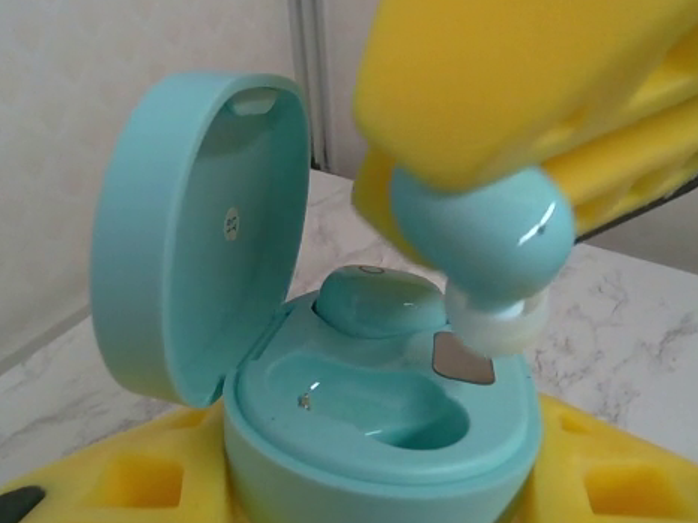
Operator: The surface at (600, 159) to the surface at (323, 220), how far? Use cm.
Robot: 67.0
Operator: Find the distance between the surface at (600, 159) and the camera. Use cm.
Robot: 6.9
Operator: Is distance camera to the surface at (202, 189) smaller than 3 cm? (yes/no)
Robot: No.
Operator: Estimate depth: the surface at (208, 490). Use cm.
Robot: 6.2
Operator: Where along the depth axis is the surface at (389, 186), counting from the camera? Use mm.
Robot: 62
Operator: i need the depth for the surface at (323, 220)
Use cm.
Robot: 73.5
